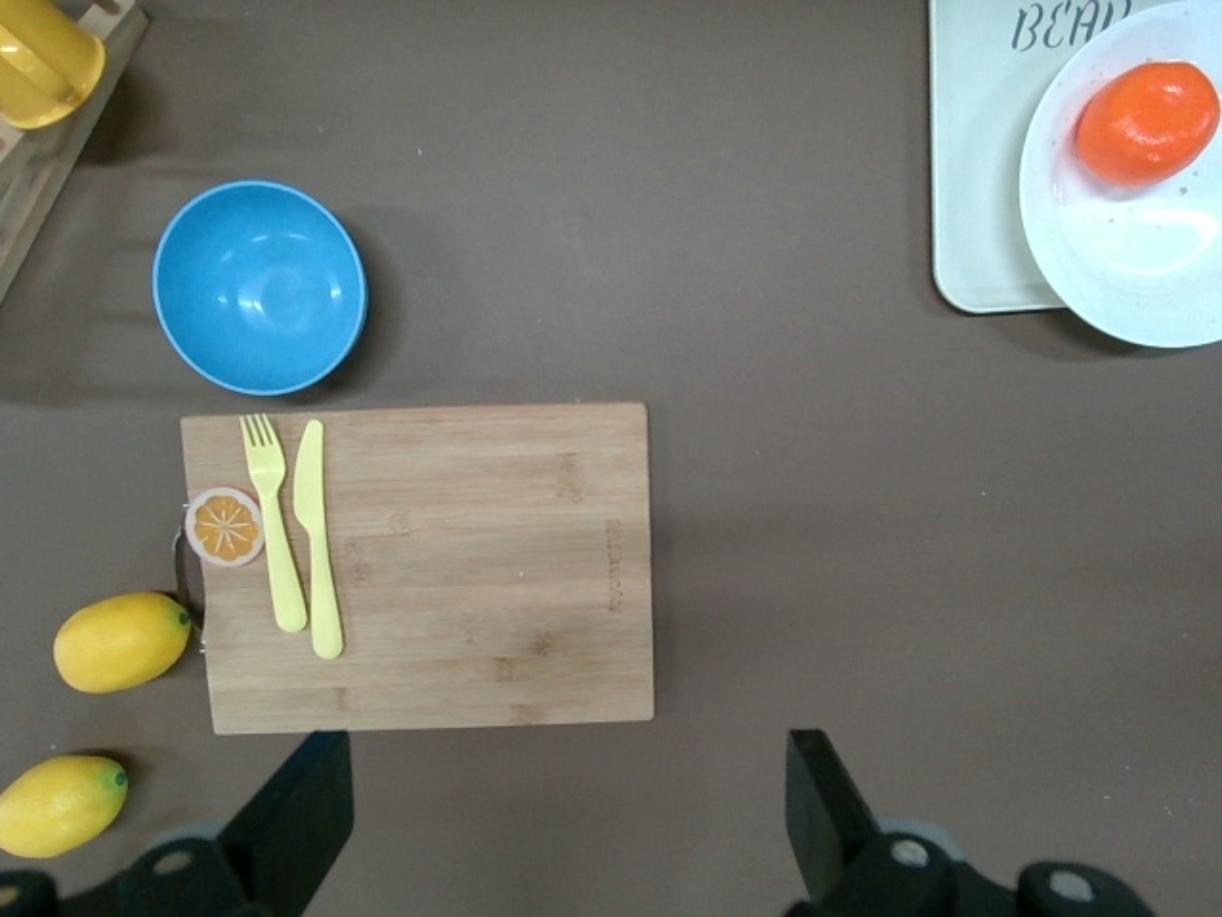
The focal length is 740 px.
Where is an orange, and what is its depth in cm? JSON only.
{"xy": [1148, 121], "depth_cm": 47.9}
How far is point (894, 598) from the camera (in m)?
0.56
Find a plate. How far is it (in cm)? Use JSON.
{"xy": [1146, 268], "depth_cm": 53.6}
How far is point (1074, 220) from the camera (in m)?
0.53
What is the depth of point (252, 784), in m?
0.57
